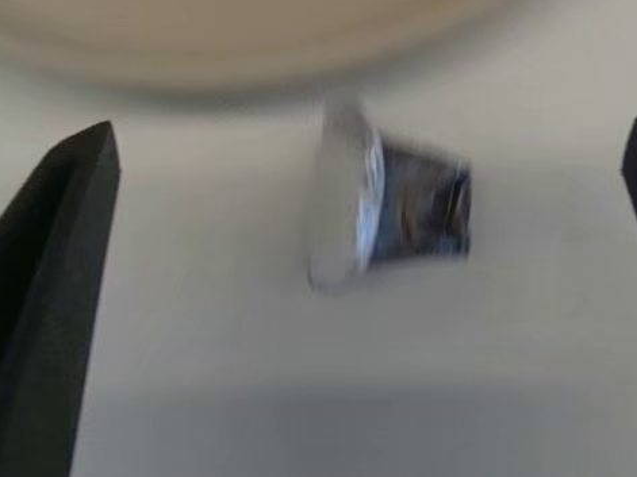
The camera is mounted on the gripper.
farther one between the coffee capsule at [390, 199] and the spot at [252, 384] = the spot at [252, 384]
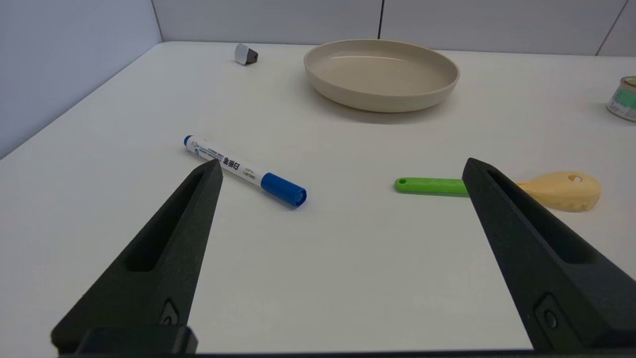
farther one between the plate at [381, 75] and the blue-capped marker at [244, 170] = the plate
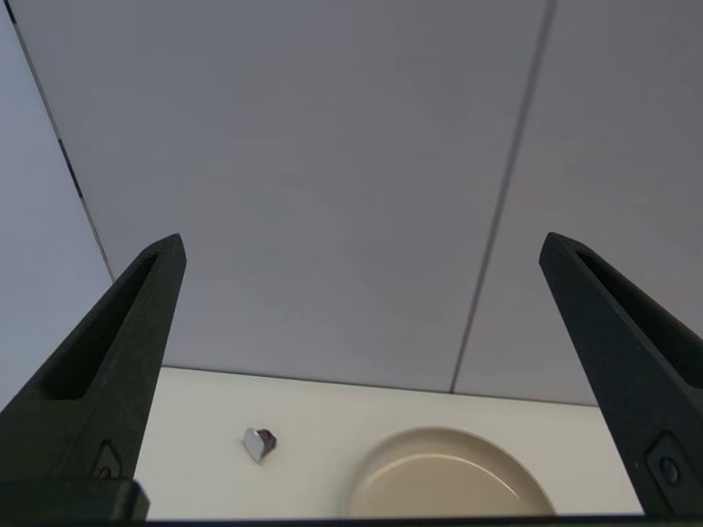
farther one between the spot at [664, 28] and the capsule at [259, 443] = the capsule at [259, 443]
